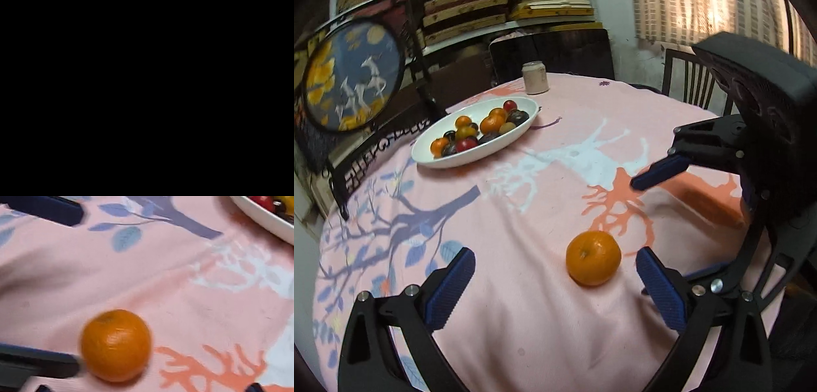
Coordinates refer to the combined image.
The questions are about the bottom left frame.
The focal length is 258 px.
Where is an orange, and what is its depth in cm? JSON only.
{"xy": [116, 344], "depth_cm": 12.8}
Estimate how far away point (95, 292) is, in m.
0.192
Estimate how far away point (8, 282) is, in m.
0.197
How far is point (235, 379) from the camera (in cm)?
14.9
